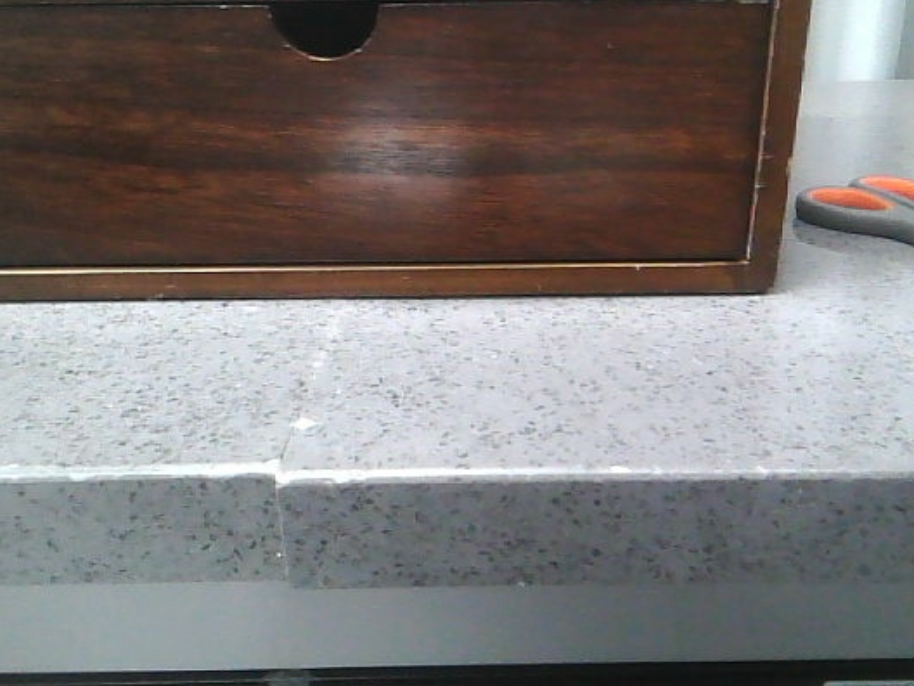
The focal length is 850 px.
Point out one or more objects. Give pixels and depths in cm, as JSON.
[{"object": "grey orange handled scissors", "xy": [864, 205], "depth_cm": 43.4}, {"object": "lower wooden drawer front", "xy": [78, 135], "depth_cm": 32.5}, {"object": "dark wooden drawer cabinet", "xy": [610, 103], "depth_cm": 31.8}]
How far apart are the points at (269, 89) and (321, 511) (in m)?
0.163
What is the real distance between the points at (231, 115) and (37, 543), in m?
0.163
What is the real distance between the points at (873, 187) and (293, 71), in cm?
31.6
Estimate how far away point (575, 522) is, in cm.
24.3
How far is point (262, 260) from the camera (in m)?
0.342
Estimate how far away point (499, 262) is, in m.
0.344
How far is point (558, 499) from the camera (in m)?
0.239
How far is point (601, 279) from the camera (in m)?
0.343
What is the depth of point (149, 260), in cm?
34.4
